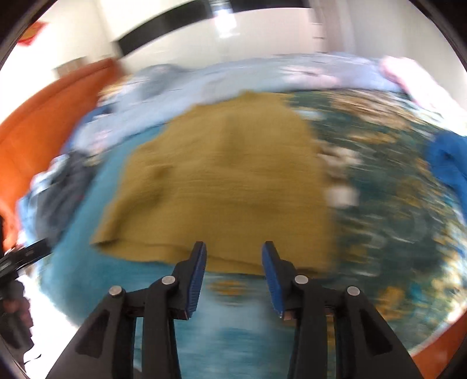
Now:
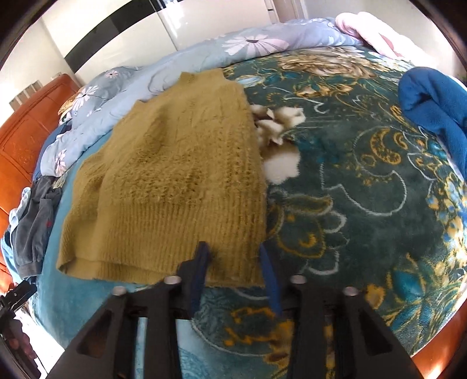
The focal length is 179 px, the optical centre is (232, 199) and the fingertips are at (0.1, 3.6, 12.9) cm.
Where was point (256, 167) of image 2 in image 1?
[321, 192]
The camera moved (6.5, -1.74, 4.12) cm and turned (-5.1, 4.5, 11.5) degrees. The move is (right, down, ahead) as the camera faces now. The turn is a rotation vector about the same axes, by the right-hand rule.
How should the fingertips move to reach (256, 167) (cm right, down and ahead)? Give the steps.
Same point in image 1: (321, 192)
Lens distortion: too large to triangulate
Estimated depth ≈ 14.6 cm
Right of the camera = (x − centre x) × depth ÷ focal length = (256 − 232) × 14.6 ÷ 179 = 2.0 cm
Down from the camera = (y − centre y) × depth ÷ focal length = (167 − 199) × 14.6 ÷ 179 = -2.6 cm
From the fingertips = (right, down, depth) − fingertips = (2.0, -2.6, 14.6) − (0.1, 3.6, 12.9) = (1.9, -6.2, 1.7) cm
Between the fingers? no
